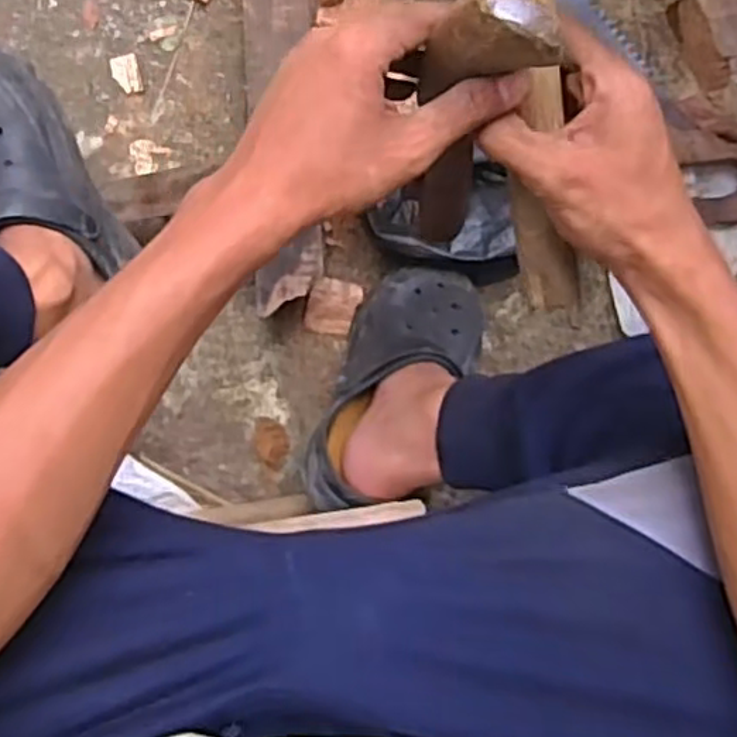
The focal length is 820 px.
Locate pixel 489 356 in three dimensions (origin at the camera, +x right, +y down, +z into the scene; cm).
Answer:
(11.2, -2.1, 85.8)

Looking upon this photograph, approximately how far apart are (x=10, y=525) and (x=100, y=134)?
1.830 feet

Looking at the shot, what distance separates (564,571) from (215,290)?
0.736 ft

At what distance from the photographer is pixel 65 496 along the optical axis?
32.0 centimetres

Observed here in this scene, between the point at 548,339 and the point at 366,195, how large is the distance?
53.9cm

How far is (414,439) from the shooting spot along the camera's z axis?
68.1 centimetres

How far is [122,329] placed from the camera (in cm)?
32.2

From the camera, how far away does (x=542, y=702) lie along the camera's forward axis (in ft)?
1.472

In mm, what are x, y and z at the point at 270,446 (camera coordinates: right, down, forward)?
(-101, 68, 837)

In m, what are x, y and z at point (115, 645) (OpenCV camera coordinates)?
(-0.117, 0.119, 0.398)

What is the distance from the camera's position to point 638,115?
1.181 ft

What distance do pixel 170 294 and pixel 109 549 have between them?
0.139 metres

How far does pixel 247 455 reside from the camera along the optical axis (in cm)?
83.6

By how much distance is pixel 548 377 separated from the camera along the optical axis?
0.585 m

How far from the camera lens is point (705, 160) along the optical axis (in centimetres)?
85.1

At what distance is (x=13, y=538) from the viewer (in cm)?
30.8
